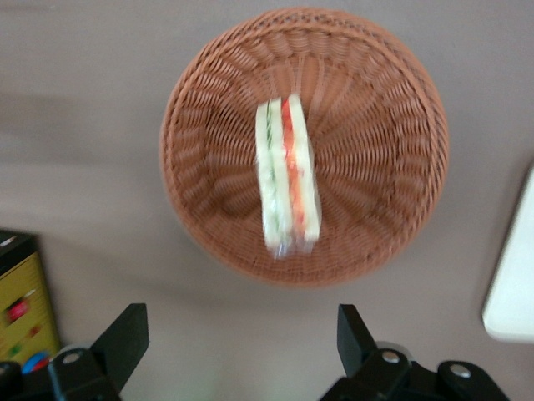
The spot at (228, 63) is 0.033 m above the work surface.
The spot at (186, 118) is 0.041 m above the work surface.
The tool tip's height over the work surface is 0.249 m.
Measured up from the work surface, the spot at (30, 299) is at 0.042 m.
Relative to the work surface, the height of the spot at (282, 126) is 0.057 m.
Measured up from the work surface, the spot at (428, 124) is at 0.052 m.
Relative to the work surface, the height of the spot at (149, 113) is 0.000 m.
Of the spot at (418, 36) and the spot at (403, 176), the spot at (403, 176) is higher.
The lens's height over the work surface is 0.377 m.
